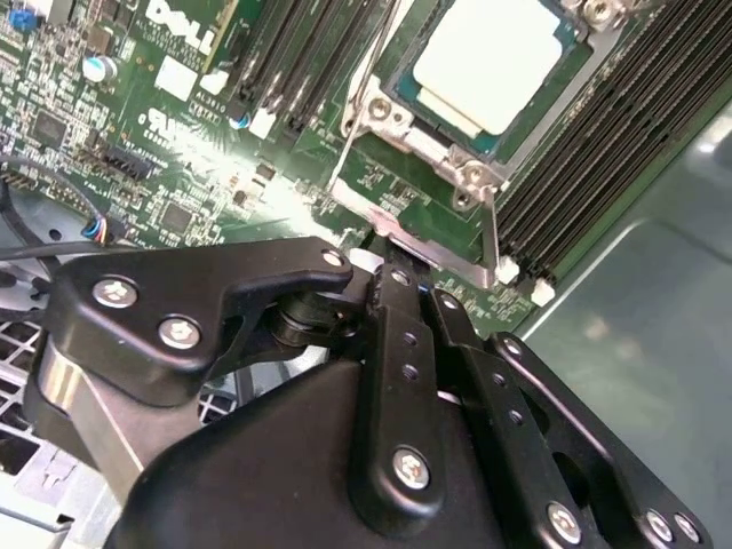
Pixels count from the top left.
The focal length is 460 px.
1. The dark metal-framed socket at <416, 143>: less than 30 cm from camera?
Yes.
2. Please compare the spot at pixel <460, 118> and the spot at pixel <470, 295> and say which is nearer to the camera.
The spot at pixel <460, 118>.
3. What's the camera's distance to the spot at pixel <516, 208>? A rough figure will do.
20 cm.
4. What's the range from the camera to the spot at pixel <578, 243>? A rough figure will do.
20 cm.
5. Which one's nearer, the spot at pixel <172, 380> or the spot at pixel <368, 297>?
The spot at pixel <172, 380>.
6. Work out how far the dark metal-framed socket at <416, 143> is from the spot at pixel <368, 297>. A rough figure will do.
8 cm.
